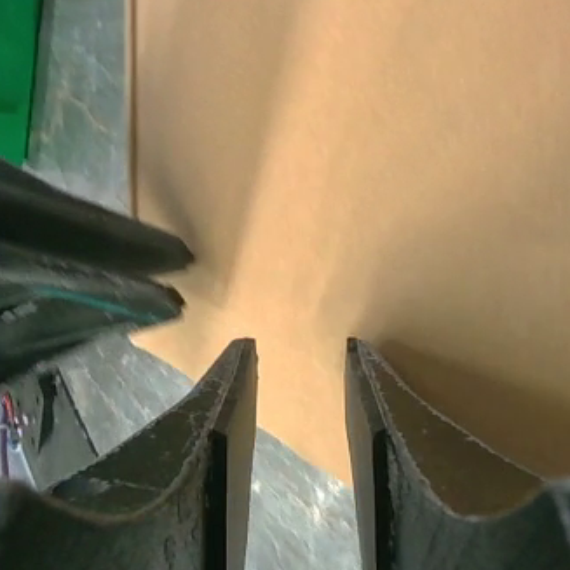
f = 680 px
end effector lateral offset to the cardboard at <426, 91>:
right by 1 inch
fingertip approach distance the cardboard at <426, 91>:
1 inch
